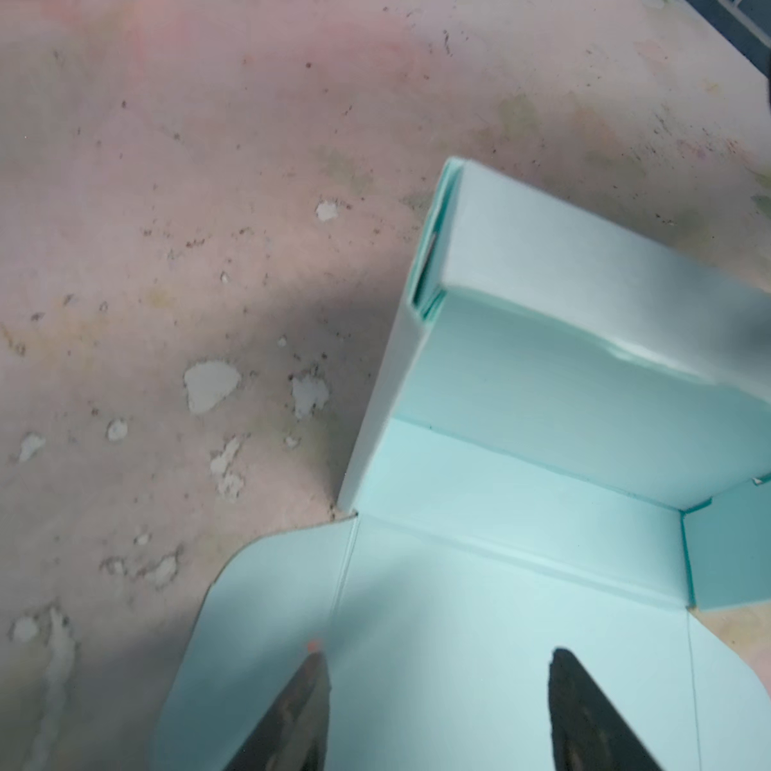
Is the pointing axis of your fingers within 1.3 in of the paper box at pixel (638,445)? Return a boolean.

false

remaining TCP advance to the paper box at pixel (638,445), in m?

0.077 m

